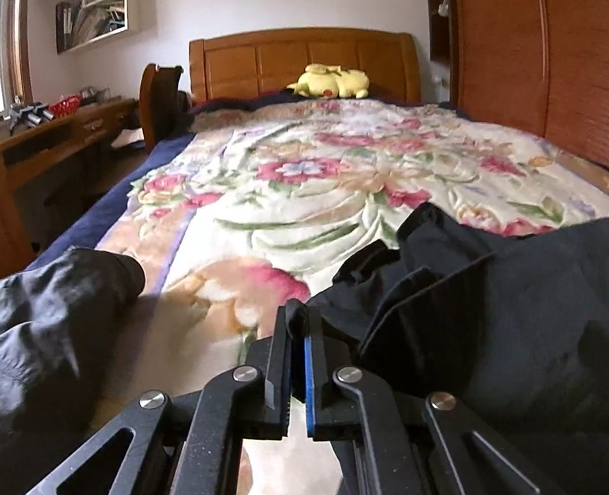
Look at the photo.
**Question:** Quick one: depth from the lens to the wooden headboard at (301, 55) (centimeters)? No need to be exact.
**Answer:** I'd say 150 cm.

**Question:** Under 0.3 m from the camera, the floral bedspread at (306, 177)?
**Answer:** No.

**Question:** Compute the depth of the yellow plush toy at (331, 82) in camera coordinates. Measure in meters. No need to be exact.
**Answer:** The camera is 1.40 m from the yellow plush toy at (331, 82).

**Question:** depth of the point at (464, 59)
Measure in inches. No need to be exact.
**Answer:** 49 in from the camera.

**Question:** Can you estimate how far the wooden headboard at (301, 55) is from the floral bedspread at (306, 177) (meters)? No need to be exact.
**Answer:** The distance is about 1.33 m.

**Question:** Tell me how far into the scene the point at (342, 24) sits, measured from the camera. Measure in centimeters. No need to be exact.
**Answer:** Roughly 148 cm from the viewpoint.

